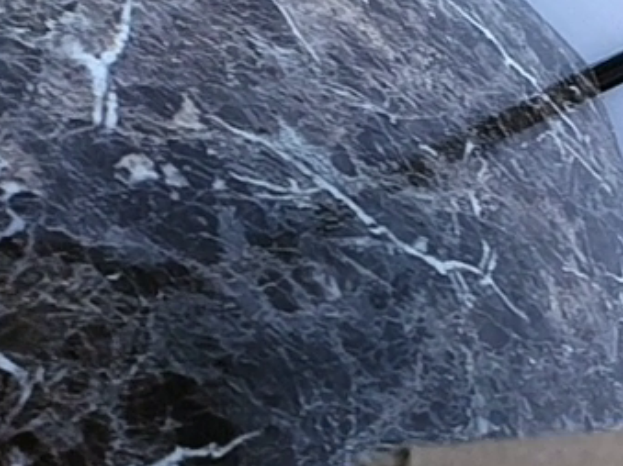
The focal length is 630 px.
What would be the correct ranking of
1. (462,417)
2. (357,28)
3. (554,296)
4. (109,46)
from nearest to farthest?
(109,46)
(462,417)
(357,28)
(554,296)

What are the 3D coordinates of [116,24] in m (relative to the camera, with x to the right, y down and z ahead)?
(-0.076, -0.081, 0.229)

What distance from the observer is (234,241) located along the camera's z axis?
0.759ft

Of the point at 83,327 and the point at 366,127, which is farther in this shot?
the point at 366,127

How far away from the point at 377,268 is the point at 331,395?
0.230 feet

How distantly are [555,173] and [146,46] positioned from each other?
0.370m

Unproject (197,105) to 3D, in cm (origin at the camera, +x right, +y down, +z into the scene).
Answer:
(-4.5, -5.0, 24.4)

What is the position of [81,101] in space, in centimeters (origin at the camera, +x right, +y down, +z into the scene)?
(-8.0, -4.6, 20.6)

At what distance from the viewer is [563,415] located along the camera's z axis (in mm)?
357

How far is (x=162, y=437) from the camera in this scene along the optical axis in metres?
0.181

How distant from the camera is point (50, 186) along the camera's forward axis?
0.187 m

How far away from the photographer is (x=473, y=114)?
1.377 feet

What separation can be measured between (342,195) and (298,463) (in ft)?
0.406

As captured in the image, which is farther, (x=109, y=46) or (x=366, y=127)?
(x=366, y=127)

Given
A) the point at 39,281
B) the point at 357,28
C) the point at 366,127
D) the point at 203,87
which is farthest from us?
the point at 357,28

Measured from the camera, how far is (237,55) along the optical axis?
270 mm

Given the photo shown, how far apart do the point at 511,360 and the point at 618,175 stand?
0.408m

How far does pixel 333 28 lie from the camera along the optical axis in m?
0.334

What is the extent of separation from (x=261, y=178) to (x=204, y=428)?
0.341 ft

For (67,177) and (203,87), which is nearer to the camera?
(67,177)

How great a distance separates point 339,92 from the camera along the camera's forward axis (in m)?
0.315

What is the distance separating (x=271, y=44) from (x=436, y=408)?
0.185m

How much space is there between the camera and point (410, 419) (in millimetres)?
259
